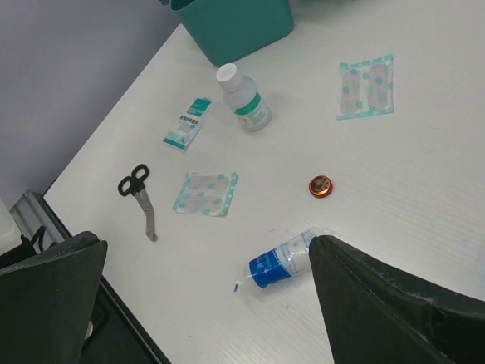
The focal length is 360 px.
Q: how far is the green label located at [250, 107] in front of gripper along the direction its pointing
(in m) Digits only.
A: 0.304
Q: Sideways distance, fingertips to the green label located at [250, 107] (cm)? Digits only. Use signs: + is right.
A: 5.1
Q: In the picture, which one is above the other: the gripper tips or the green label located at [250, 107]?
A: the green label located at [250, 107]
